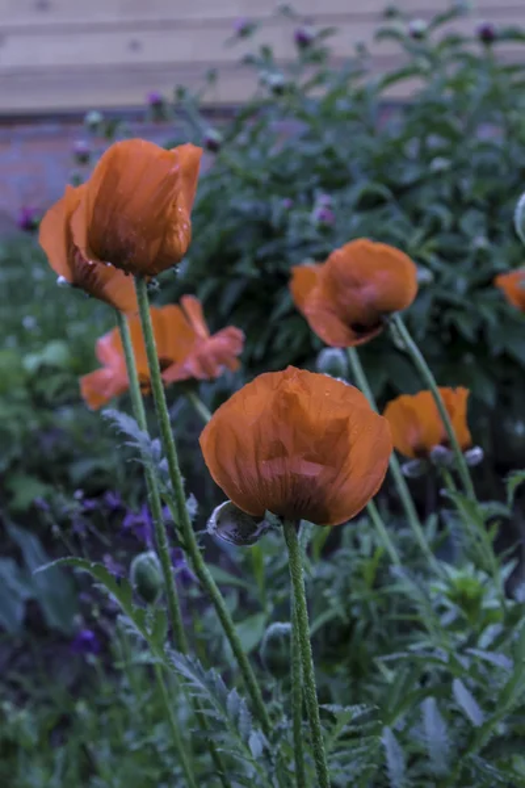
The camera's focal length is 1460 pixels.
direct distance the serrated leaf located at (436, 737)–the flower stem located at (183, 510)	8 inches
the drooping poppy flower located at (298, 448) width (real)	3 inches
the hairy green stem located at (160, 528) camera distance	32 inches
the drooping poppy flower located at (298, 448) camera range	27 inches
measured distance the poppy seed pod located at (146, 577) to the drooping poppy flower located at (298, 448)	11 inches
